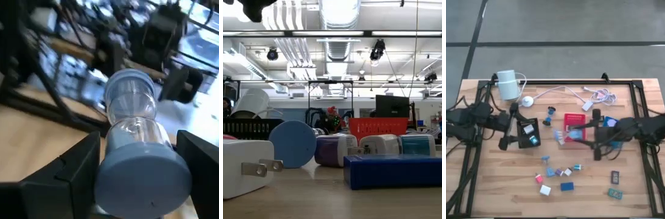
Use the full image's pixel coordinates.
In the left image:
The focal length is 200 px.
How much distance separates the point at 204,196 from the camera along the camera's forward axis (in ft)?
0.25

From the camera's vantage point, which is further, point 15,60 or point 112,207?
point 15,60

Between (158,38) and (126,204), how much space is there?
0.934 ft

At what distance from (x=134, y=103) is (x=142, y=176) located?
0.179ft

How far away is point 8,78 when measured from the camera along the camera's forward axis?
2.000ft

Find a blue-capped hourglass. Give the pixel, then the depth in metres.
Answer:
(134,137), 0.088 metres

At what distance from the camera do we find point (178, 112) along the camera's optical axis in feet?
11.38

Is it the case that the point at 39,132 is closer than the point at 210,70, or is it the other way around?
the point at 39,132

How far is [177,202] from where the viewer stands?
8.3 cm

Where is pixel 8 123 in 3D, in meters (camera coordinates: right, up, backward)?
(-0.284, -0.038, -0.578)

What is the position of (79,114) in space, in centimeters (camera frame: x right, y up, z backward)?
(-10.3, -1.8, -70.0)

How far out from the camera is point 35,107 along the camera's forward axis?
659 mm

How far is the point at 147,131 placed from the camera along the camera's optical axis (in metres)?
0.09

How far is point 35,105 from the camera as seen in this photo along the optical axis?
66.8 cm

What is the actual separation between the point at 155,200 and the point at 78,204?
1.33 inches

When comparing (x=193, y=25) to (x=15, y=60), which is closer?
(x=15, y=60)

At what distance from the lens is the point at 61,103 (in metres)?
0.64

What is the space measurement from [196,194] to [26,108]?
25.13 inches
